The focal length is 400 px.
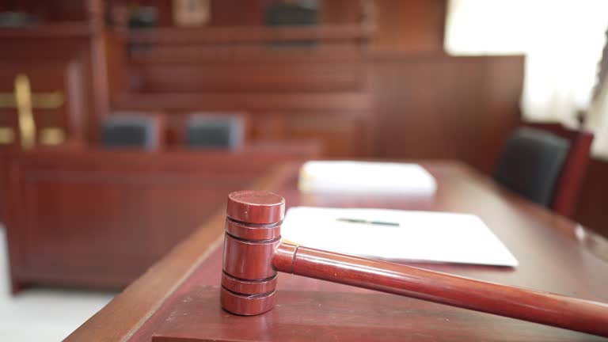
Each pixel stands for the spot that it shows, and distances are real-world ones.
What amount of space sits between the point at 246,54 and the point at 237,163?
9.31 ft

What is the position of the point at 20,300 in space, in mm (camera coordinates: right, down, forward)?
(-1366, 625, 1946)

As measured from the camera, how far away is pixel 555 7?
253 centimetres

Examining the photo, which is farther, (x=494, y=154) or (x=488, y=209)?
(x=494, y=154)

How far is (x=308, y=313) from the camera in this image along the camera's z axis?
39 centimetres

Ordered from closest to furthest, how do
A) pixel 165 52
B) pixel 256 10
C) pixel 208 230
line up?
1. pixel 208 230
2. pixel 165 52
3. pixel 256 10

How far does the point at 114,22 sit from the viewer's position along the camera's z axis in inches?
153

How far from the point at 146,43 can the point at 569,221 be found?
14.0 feet

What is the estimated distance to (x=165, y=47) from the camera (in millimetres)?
4496

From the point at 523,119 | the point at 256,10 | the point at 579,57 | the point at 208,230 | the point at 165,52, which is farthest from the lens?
the point at 256,10

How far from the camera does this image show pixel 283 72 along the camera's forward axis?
143 inches

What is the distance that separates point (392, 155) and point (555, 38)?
142 centimetres

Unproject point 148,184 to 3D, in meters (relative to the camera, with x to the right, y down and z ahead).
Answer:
(-0.69, 0.06, 1.79)

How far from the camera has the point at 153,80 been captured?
12.8ft

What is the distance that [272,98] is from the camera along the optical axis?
3.41m

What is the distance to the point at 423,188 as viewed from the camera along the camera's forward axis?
896 mm

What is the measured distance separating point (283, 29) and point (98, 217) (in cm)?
257

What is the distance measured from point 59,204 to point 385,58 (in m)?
2.58

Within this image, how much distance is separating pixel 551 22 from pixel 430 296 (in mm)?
2890

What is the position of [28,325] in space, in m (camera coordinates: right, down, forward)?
(-1.18, 0.66, 1.73)

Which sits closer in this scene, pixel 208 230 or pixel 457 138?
pixel 208 230

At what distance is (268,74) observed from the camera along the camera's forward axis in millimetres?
3639

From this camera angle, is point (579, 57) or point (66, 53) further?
point (66, 53)
